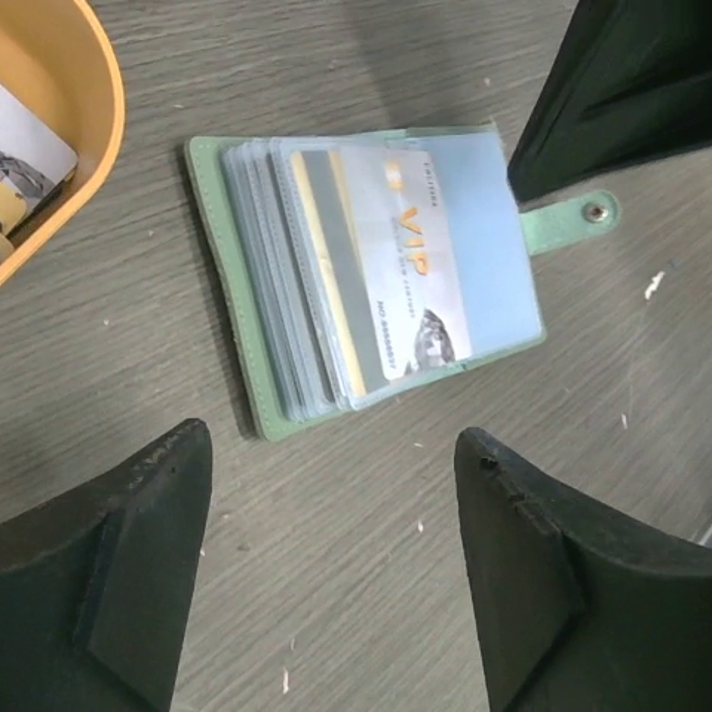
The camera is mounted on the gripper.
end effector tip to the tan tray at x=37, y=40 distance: 13.1 centimeters.
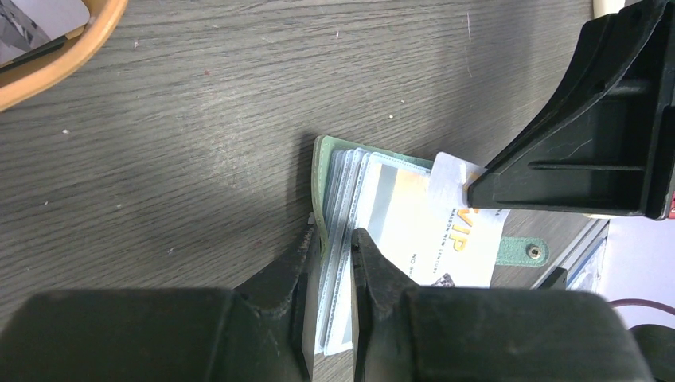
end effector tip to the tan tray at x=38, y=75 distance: 10.7 centimeters.
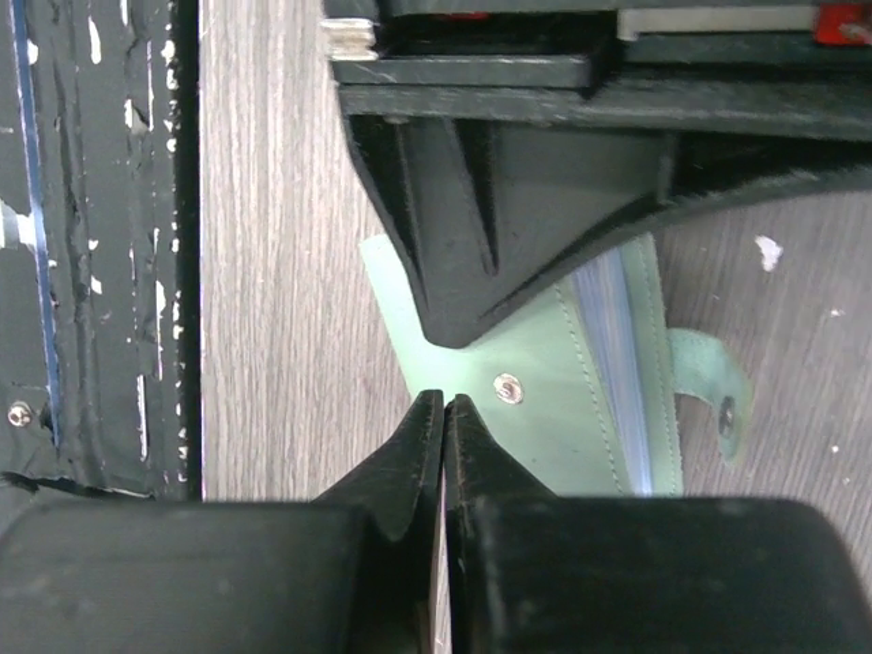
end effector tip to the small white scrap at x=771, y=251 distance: 11.0 centimeters.
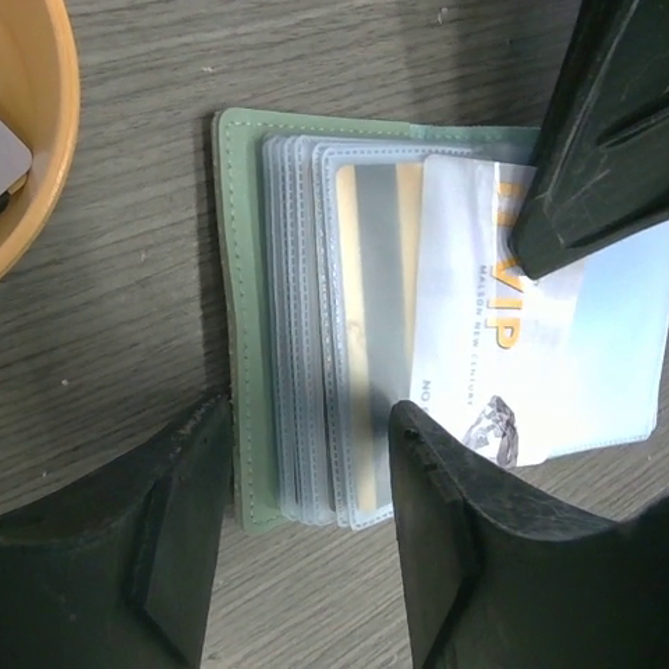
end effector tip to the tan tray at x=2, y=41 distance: 9.9 centimeters.
